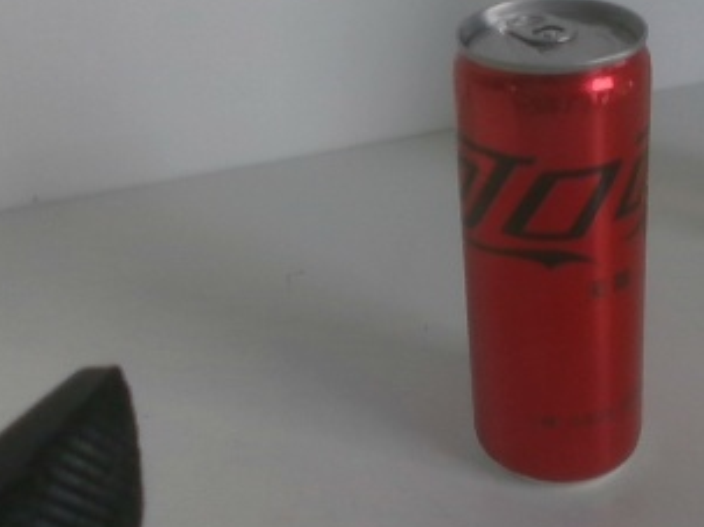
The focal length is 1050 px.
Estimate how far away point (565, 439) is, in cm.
33.8
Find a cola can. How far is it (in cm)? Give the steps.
Pixel: (551, 244)
Opposite edges: (463, 240), (644, 240)
Size in pixels = 644 - 463 = 181 px
Real size: about 5.3 cm
Distance = focal length * real size / size in pixels = 1050 * 5.3 / 181 = 30.7 cm
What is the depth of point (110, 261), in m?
0.498
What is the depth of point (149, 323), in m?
0.447
